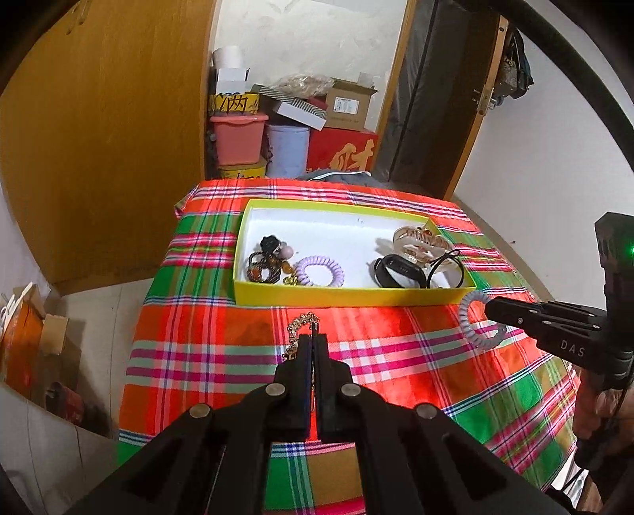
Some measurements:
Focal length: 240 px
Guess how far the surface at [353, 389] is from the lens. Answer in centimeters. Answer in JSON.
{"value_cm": 7.4}
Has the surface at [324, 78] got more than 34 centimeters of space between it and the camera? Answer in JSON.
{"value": true}
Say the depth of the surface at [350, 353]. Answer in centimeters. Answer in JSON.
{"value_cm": 21.1}
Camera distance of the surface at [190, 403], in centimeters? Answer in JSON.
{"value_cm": 15.3}
